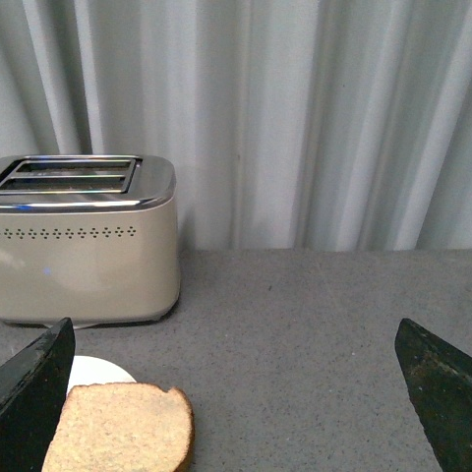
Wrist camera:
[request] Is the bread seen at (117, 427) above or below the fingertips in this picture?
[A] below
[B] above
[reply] A
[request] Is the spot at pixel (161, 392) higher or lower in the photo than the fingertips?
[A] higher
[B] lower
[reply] B
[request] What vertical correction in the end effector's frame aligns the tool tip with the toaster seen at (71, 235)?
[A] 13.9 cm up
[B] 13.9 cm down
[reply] B
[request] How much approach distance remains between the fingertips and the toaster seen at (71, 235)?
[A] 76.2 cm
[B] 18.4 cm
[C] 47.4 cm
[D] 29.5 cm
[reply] D
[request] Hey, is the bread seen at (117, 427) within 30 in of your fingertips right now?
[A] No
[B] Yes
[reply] B
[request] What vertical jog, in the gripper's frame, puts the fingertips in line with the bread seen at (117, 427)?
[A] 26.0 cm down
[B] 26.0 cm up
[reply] A
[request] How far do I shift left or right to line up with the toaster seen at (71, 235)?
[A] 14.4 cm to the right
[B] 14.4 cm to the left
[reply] B
